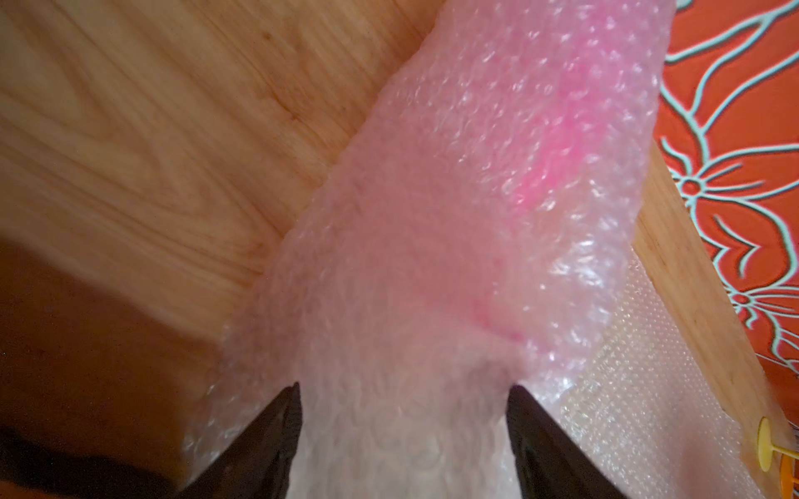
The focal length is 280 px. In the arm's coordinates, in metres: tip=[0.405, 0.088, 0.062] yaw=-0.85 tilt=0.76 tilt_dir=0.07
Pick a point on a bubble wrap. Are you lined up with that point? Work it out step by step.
Bubble wrap: pixel (642, 414)
Where the gripper would land, going straight down: (357, 365)
Offset right in the image ≈ 0.277 m
Offset up in the image ≈ -0.082 m
Image right, in the arm's axes = (cos(yaw), sin(yaw)) = (cos(-0.85), sin(-0.85)) = (0.660, -0.751)
Image up, in the arm's axes = (-sin(yaw), cos(yaw)) = (0.751, 0.660)
Move = offset right * image right + offset up * image up = 0.277 * (0.660, -0.751) + (-0.082) * (0.751, 0.660) = (0.121, -0.262) m
New position = tip + move = (0.405, 0.088) + (0.121, -0.262) = (0.526, -0.174) m
Length of the move = sqrt(0.121^2 + (-0.262)^2) = 0.289 m
Lined up (within 0.02 m)? 0.289 >= 0.02, so no
